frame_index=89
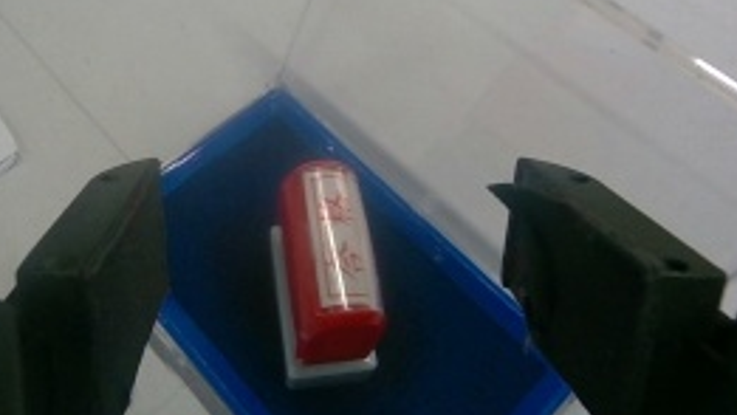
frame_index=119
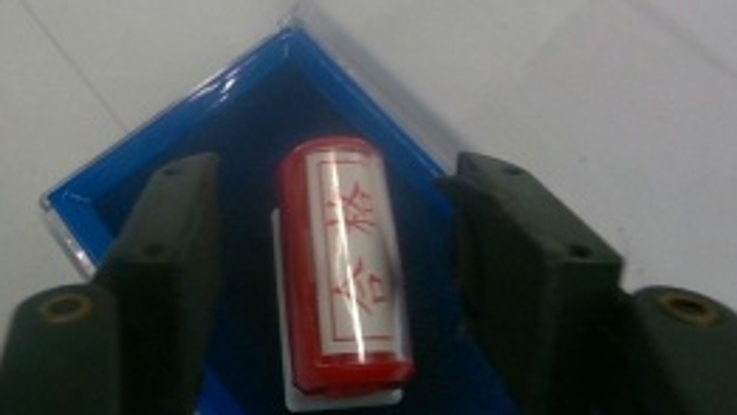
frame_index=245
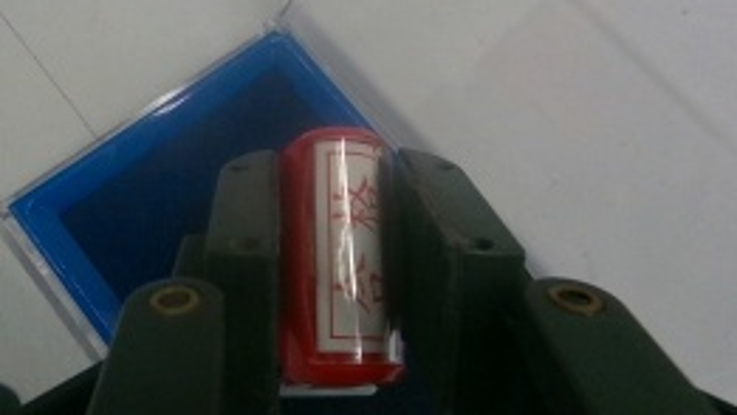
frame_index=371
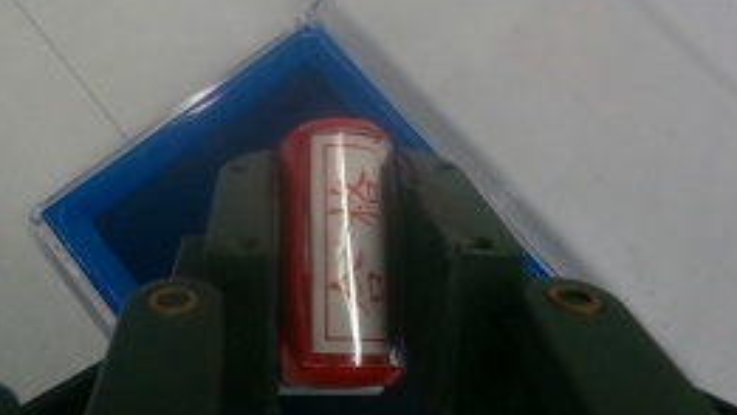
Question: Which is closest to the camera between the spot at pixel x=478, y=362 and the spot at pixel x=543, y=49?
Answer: the spot at pixel x=478, y=362

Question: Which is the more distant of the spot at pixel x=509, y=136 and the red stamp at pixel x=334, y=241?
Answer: the spot at pixel x=509, y=136

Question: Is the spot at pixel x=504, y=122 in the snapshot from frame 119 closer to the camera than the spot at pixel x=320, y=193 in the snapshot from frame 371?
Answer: nope

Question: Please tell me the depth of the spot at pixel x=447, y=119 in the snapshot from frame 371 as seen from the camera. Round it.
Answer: 0.18 m

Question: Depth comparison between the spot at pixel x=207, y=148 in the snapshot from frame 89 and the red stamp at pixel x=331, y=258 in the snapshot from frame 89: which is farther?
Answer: the spot at pixel x=207, y=148 in the snapshot from frame 89

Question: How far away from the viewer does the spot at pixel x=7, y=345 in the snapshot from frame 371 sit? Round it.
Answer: 0.14 m

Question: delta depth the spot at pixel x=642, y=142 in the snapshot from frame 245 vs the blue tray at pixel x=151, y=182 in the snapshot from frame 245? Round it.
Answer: 0.06 m

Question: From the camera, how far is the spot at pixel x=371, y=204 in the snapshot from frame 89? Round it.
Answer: 0.20 m

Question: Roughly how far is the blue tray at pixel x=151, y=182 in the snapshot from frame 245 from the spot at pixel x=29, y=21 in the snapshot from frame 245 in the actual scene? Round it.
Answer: 0.07 m

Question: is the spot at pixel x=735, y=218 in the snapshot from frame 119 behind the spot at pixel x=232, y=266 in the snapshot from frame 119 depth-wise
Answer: yep

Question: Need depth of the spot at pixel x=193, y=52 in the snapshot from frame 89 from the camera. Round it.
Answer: 0.24 m

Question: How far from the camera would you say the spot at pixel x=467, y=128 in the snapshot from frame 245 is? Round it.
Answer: 0.18 m

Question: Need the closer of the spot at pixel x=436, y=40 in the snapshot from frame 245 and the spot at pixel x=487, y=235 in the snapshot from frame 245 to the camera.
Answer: the spot at pixel x=487, y=235 in the snapshot from frame 245

